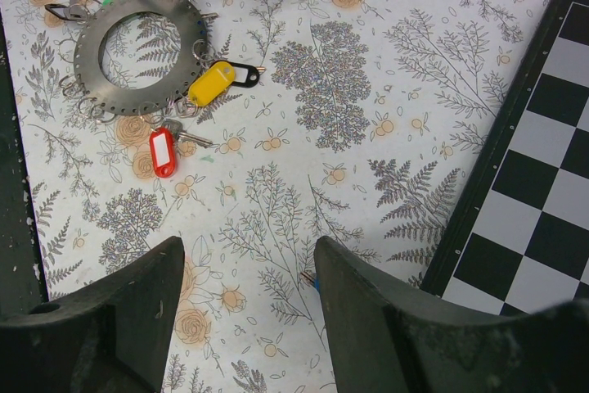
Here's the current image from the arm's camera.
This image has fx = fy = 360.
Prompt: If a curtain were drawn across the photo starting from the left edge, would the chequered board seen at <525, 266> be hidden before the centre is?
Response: no

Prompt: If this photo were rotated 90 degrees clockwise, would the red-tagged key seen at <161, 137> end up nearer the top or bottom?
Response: top

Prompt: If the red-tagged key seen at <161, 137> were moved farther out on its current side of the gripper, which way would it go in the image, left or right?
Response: left

